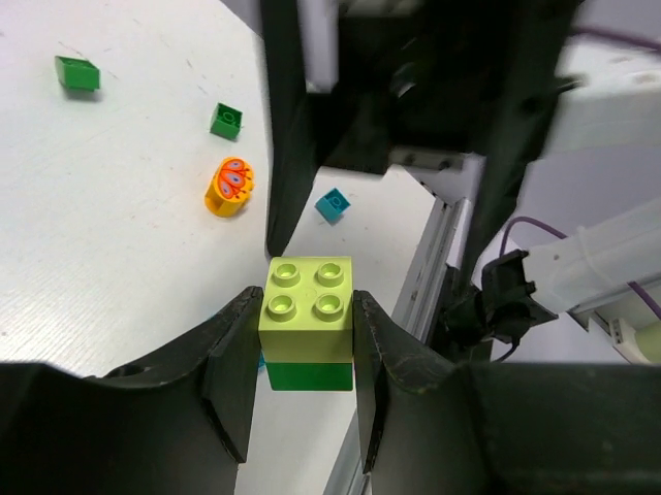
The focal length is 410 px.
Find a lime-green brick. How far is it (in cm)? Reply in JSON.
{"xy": [306, 319], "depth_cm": 13.5}
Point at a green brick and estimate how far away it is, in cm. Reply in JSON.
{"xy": [304, 376], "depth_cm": 15.2}
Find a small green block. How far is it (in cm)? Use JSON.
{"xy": [76, 74], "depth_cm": 39.5}
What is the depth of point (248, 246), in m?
0.448
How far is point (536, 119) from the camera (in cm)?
15.8
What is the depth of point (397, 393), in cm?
5.3
